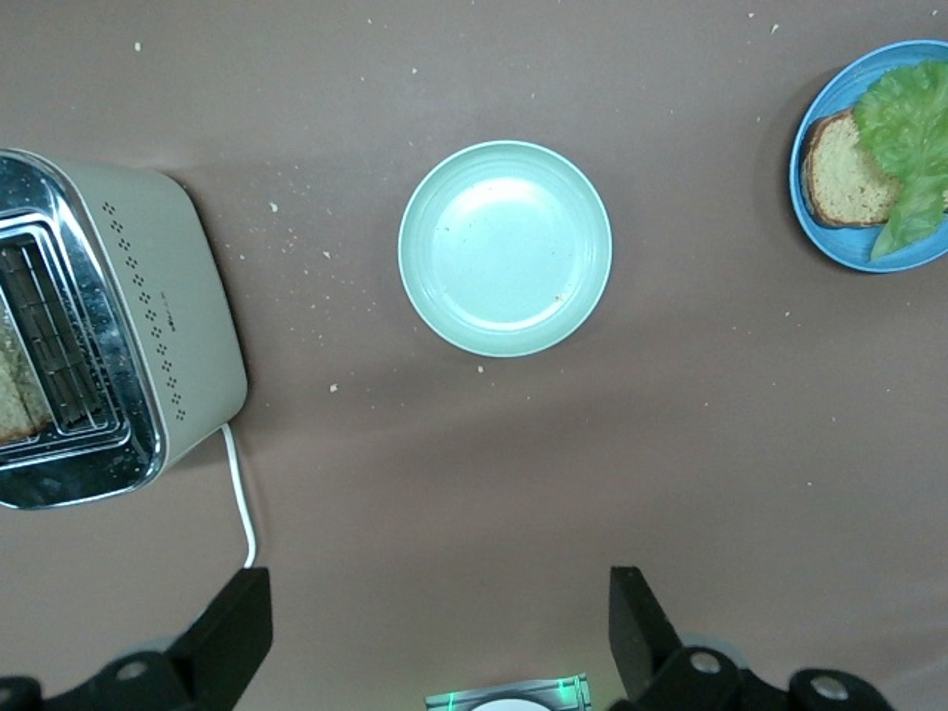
**Question:** Panning which way, right or left, would carry the toaster out of view before it ever reaches the centre? Return JSON.
**Answer:** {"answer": "right"}

**Question:** If the robot shifts sideways to the camera's left, does it go away from or toward the toaster? Return JSON.
**Answer:** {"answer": "toward"}

